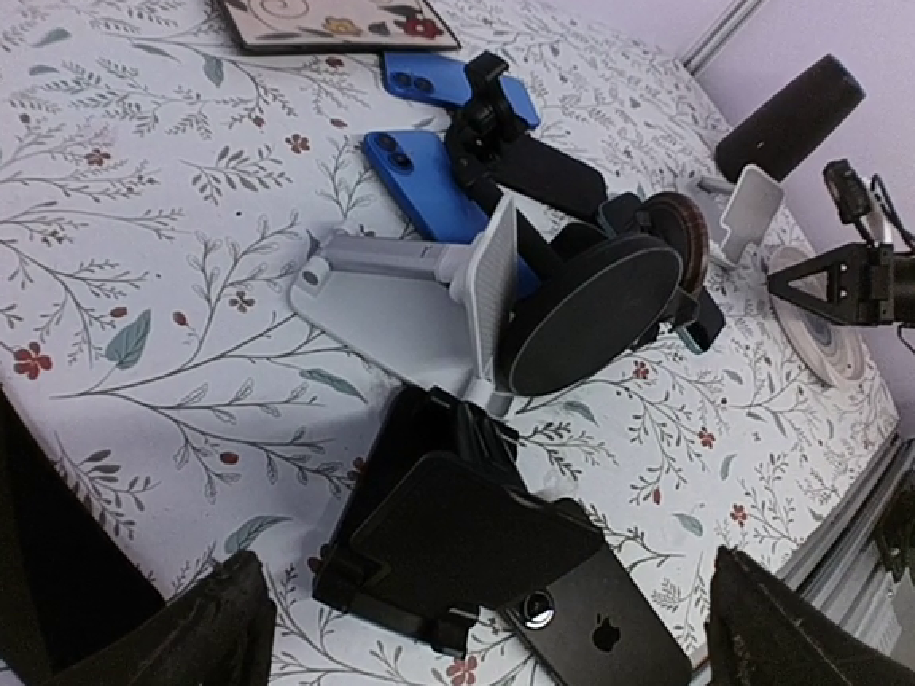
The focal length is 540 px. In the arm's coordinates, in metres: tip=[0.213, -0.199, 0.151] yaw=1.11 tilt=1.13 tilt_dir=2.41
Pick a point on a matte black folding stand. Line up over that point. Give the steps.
Matte black folding stand: pixel (441, 535)
Spot straight below the gripper: (328, 609)
Error right in the picture ≈ 0.022 m
Error up in the picture ≈ 0.025 m
Picture right, in the arm's axes = (cos(yaw), sin(yaw)) = (cos(1.11), sin(1.11)) = (0.445, 0.896)
Picture up, in the arm's axes = (-sin(yaw), cos(yaw)) = (-0.896, 0.445)
Move = error right × picture right + error up × picture up = 0.022 × (0.445, 0.896) + 0.025 × (-0.896, 0.445) = (-0.013, 0.031) m
Target = tip + move = (0.213, -0.199) + (-0.013, 0.031) = (0.200, -0.168) m
Length of the move = √((-0.013)² + 0.031²) = 0.034 m
Already lined up (within 0.02 m)? 0.034 ≥ 0.02, so no
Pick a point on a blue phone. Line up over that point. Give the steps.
Blue phone: pixel (409, 161)
Spot straight below the gripper: (328, 609)
Error right in the picture ≈ 0.011 m
Error up in the picture ≈ 0.263 m
Picture right, in the arm's axes = (cos(yaw), sin(yaw)) = (cos(1.11), sin(1.11)) = (0.445, 0.896)
Picture up, in the arm's axes = (-sin(yaw), cos(yaw)) = (-0.896, 0.445)
Move = error right × picture right + error up × picture up = 0.011 × (0.445, 0.896) + 0.263 × (-0.896, 0.445) = (-0.231, 0.127) m
Target = tip + move = (0.213, -0.199) + (-0.231, 0.127) = (-0.018, -0.072) m
Length of the move = √((-0.231)² + 0.127²) = 0.264 m
Already lined up (within 0.02 m)? 0.264 ≥ 0.02, so no
